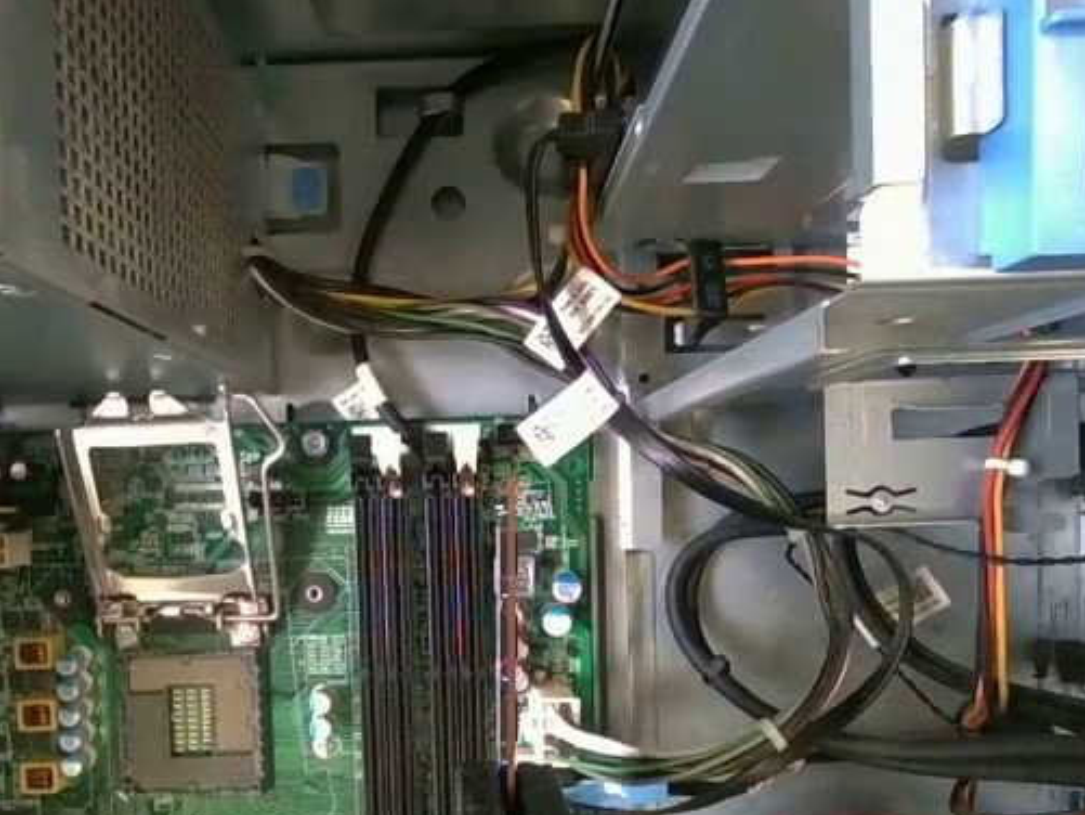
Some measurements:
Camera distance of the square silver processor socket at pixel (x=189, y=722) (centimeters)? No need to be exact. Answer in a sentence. Seen from the camera, the square silver processor socket at pixel (x=189, y=722) lies at a depth of 25 centimeters.
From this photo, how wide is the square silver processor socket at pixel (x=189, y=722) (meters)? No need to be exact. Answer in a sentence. Measured across, the square silver processor socket at pixel (x=189, y=722) comes to 0.04 meters.
